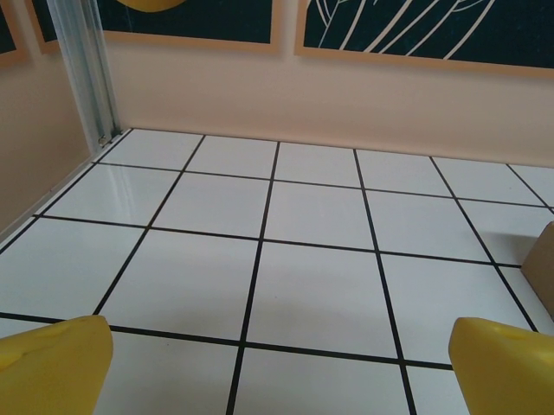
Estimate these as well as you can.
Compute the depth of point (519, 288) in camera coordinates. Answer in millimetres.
Close to 266 millimetres.

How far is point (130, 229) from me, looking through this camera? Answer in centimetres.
Around 29.5 centimetres.

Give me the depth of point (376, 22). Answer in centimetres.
Estimated at 40.2 centimetres.

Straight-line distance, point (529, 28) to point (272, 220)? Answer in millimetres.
Estimated: 376 millimetres.

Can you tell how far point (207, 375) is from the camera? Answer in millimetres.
The depth is 196 millimetres.

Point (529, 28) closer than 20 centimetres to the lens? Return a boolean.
false

